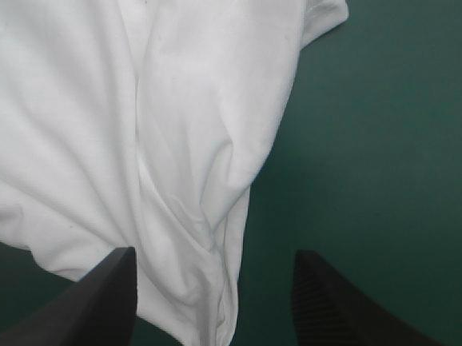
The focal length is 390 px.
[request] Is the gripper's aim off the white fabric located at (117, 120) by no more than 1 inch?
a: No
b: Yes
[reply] a
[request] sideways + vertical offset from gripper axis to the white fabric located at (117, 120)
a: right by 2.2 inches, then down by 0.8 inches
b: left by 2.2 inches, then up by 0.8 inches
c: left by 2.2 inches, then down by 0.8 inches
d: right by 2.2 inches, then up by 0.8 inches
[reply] b
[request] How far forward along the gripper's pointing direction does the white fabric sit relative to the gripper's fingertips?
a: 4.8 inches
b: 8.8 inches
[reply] a
